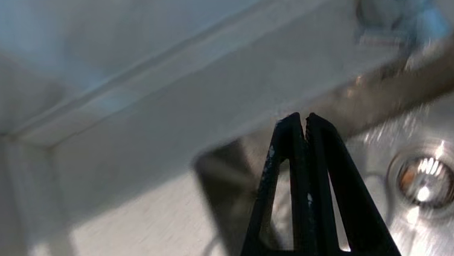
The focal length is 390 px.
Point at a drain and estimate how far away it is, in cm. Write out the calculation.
Location: (428, 182)
Opposite edges: (420, 144), (439, 219)
Span in pixels = sqrt((439 - 420)**2 + (219 - 144)**2) = 77 px
Real span ~ 11.4 cm
Depth = focal length * real span / span in pixels = 390 * 11.4 / 77 = 57.7 cm
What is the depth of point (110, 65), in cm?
38.7
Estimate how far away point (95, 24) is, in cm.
32.5
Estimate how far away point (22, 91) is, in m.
0.355
